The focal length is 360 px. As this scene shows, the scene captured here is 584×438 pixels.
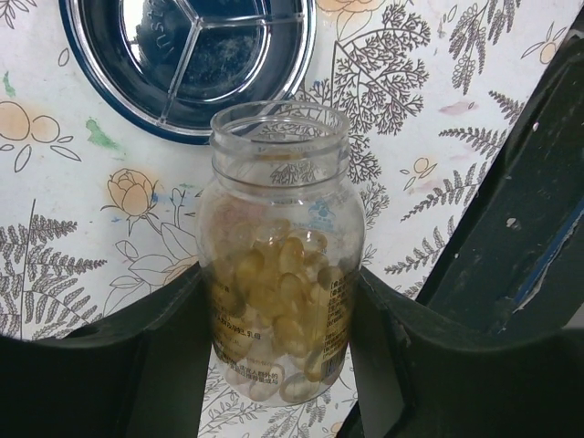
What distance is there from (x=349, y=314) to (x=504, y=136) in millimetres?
123

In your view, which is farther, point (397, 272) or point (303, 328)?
point (397, 272)

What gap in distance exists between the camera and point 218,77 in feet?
0.405

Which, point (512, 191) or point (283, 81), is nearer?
point (283, 81)

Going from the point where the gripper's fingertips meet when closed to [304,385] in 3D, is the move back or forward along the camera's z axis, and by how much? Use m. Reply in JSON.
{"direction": "back", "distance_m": 0.034}

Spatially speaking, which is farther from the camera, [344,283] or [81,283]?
[81,283]

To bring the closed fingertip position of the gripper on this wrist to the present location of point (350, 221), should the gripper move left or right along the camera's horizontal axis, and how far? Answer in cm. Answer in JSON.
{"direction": "right", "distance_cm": 1.9}

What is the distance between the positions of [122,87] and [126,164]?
0.033 metres

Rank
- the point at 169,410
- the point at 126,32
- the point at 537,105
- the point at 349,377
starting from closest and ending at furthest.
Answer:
the point at 169,410, the point at 126,32, the point at 537,105, the point at 349,377

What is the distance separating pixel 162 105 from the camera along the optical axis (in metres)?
0.116

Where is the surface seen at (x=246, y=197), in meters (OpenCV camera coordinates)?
(-0.009, -0.006, 0.087)

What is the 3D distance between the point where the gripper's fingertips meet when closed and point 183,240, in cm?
4.3

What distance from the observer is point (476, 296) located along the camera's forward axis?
0.215 meters

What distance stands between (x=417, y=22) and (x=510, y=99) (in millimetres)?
61

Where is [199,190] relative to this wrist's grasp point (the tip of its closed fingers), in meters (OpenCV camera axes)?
(-0.033, -0.031, -0.005)

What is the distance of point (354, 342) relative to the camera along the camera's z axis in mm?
120

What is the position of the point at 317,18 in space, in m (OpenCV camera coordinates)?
(0.012, -0.074, 0.129)

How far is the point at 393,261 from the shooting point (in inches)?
7.25

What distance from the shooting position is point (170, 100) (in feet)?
0.386

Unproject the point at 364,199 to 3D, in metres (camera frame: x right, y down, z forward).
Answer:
(0.037, -0.011, 0.165)

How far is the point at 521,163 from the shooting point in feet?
0.601

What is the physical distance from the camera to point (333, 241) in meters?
0.092

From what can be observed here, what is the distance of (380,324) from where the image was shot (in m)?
0.086

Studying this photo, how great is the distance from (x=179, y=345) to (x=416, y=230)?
0.130m

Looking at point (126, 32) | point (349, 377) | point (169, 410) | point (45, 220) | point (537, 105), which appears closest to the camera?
point (169, 410)

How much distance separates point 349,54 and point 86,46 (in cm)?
9.0

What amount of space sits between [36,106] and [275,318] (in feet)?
0.347
